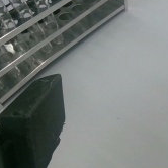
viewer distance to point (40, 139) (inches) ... 3.2
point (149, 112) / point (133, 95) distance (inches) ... 1.1
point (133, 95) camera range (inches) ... 9.4
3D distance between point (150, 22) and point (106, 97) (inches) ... 6.0
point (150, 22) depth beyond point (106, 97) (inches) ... 3.0
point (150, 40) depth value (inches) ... 11.6
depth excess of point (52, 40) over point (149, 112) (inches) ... 2.7
